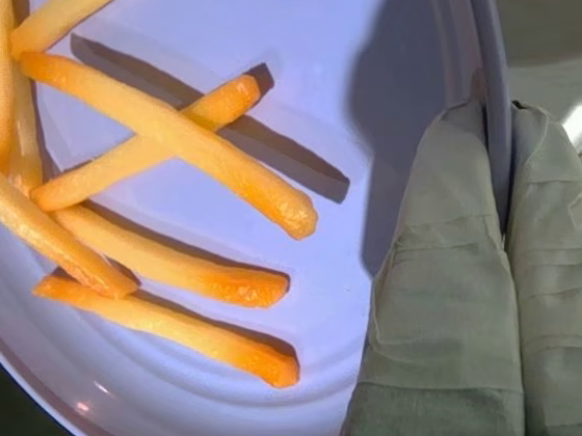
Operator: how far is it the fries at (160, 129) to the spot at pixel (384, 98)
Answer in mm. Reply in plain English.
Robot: About 59 mm, straight-line.
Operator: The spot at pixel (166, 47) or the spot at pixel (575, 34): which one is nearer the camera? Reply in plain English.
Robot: The spot at pixel (166, 47) is nearer the lens.
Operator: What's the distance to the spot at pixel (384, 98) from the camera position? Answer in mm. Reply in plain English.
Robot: 148 mm from the camera.
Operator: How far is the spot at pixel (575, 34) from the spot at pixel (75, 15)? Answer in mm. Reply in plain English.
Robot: Roughly 163 mm in a straight line.
